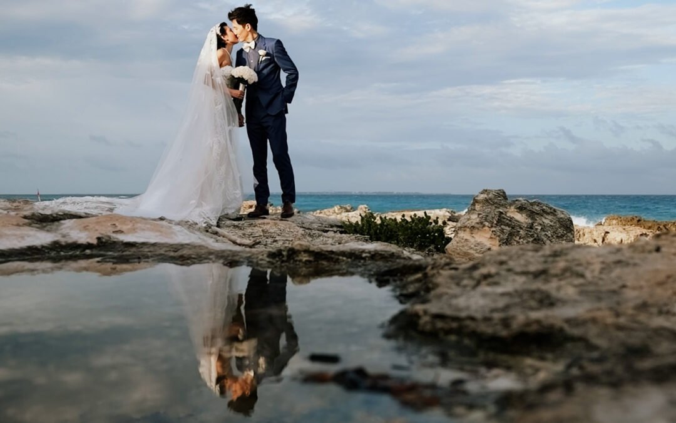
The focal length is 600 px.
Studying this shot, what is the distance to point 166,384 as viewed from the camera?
2010mm

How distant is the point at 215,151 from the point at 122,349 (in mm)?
7383

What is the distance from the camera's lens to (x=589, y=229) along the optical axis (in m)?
16.8

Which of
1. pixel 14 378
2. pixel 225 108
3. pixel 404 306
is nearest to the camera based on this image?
pixel 14 378

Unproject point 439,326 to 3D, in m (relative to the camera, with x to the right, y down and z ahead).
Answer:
(0.37, 0.42, 2.16)

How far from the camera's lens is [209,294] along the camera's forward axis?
3195 millimetres

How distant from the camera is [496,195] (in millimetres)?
8844

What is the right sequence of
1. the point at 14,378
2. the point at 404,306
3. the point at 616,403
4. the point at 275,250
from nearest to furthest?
the point at 616,403, the point at 14,378, the point at 404,306, the point at 275,250

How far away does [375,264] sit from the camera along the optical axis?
3699mm

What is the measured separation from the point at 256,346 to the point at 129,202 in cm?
789

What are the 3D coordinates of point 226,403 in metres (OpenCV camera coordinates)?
(-0.36, 0.62, 1.92)

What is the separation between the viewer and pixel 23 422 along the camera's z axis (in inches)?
71.7

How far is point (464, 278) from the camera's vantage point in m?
2.62

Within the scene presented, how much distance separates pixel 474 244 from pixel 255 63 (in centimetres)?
454

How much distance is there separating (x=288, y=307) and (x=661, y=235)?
73.8 inches

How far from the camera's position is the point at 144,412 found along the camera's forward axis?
1861 mm

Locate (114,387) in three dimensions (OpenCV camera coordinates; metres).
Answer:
(-0.75, 0.59, 2.00)

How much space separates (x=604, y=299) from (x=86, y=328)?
2135 mm

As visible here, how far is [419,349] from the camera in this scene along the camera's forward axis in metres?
2.01

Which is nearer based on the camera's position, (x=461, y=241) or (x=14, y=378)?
(x=14, y=378)

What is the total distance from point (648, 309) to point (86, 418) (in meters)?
1.91

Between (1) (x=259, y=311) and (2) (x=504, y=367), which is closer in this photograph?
(2) (x=504, y=367)
